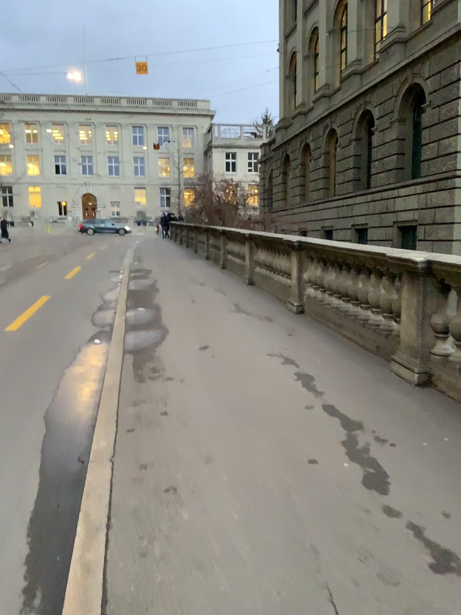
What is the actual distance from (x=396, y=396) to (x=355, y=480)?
135 cm

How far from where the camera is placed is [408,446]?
319 centimetres

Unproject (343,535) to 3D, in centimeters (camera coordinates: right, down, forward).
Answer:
(53, 109, 239)

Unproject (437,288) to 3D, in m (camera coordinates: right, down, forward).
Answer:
(1.64, -0.10, 4.05)

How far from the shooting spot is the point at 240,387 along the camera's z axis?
4422mm

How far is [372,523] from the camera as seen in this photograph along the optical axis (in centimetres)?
246

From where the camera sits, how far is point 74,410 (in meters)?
4.22

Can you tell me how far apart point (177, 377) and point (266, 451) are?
5.44 ft

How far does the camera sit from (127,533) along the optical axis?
8.06 feet

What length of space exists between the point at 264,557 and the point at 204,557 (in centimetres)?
27

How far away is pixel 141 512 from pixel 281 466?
88 cm

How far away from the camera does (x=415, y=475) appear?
2863mm

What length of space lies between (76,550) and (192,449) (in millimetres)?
1078

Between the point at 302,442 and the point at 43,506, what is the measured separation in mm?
1610

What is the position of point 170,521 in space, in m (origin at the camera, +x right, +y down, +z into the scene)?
(-0.29, 1.09, 2.54)

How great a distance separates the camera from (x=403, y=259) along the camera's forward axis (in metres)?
4.42

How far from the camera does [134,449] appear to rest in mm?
3334

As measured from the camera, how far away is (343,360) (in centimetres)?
499
